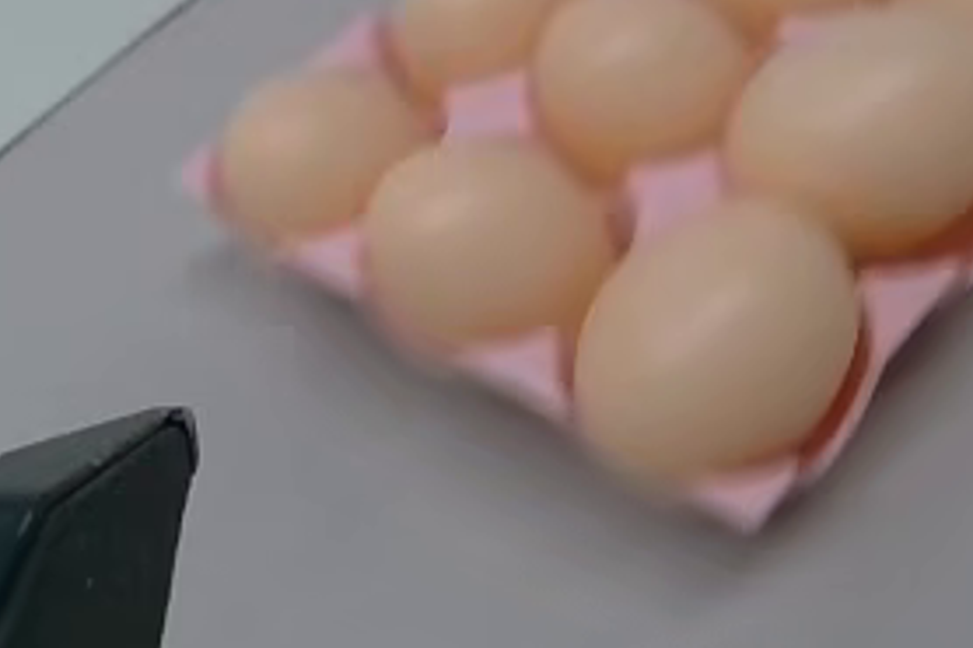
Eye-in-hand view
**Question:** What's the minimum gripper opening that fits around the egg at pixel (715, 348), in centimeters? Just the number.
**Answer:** 4

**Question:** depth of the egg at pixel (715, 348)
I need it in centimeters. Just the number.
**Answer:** 20

